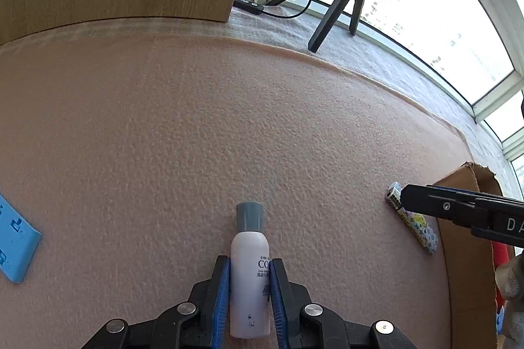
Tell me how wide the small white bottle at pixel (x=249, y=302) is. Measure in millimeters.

Around 19 millimeters, I'd say.

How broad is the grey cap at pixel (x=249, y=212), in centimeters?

Close to 1.5 centimeters.

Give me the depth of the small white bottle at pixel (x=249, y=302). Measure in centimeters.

Somewhere near 10.6 centimeters.

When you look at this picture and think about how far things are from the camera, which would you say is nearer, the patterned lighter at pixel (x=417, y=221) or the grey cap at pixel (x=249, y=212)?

The grey cap is closer to the camera.

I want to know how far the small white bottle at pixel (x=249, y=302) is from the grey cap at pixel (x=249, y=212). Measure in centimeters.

Around 4.7 centimeters.

